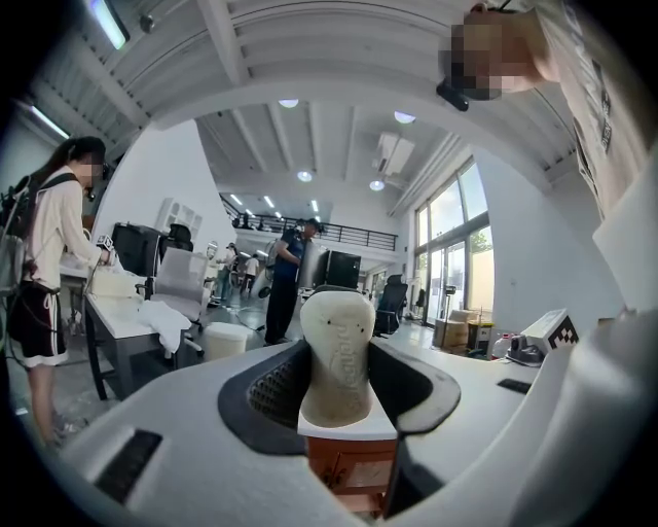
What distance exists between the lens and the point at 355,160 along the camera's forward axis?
5423 millimetres

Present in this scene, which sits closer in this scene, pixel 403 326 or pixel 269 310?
pixel 269 310

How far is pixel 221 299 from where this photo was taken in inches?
135.11

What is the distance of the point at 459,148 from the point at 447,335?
14.019ft

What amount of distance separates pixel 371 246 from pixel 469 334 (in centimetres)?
476.0

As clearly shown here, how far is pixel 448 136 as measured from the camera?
2.656m

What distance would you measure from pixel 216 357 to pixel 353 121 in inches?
234.46

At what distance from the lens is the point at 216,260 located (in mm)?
3637

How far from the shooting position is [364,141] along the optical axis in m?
4.536

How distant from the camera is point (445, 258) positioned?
373.7 cm

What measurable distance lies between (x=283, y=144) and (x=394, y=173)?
172.72 inches

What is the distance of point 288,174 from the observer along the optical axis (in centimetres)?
656.4

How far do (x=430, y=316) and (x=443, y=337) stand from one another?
219.1 cm

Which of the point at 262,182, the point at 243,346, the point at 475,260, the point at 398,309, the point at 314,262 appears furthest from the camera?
the point at 262,182

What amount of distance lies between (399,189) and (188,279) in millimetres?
7713

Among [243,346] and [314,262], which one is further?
[314,262]

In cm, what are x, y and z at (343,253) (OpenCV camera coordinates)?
(11.1, -11.0, 171.2)

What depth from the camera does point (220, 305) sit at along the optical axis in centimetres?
285.4

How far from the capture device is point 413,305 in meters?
4.881

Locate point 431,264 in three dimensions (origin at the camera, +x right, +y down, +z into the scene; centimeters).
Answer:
(303.2, 1.1, 439.5)

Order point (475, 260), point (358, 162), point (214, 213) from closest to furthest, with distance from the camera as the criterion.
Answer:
point (475, 260)
point (214, 213)
point (358, 162)

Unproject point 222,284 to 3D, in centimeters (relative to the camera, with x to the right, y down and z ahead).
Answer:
(-288.4, 54.4, 351.6)

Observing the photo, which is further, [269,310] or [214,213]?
[214,213]
